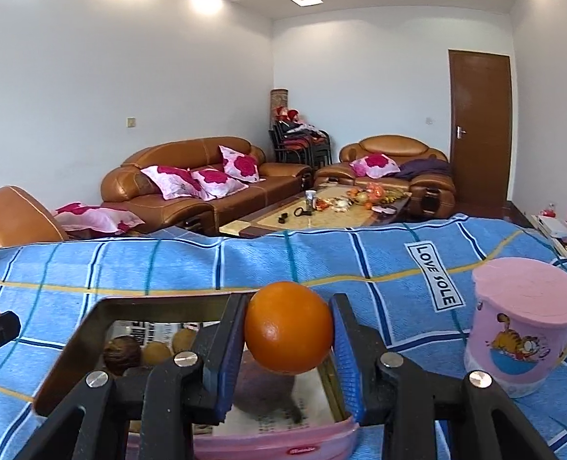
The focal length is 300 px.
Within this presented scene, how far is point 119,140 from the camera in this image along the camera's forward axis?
2.297 m

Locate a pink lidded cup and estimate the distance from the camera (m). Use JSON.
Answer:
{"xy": [527, 327], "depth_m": 0.138}

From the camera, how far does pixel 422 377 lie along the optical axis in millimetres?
65

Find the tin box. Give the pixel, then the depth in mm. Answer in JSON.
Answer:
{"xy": [85, 336], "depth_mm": 204}

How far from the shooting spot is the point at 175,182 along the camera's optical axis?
213.5 cm

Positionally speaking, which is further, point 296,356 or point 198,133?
point 198,133

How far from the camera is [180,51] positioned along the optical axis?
2657 millimetres

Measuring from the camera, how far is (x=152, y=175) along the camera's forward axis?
2166mm

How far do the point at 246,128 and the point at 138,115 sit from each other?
1655 millimetres

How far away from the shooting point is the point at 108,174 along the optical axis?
2.217 metres

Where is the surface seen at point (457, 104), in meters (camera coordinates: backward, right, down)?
(-3.187, 2.253, -1.623)

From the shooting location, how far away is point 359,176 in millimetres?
3153

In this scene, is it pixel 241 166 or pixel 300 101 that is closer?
pixel 241 166

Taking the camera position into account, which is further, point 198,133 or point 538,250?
point 198,133

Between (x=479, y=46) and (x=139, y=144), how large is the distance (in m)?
4.236

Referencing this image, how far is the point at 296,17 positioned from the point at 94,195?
379.1 centimetres

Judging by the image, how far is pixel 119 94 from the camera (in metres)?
2.193

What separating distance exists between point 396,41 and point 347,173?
2080 mm

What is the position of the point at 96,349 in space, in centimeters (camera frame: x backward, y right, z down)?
(-21.9, -16.8, 10.8)

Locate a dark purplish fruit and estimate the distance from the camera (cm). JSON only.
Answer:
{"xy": [262, 391], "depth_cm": 16.5}
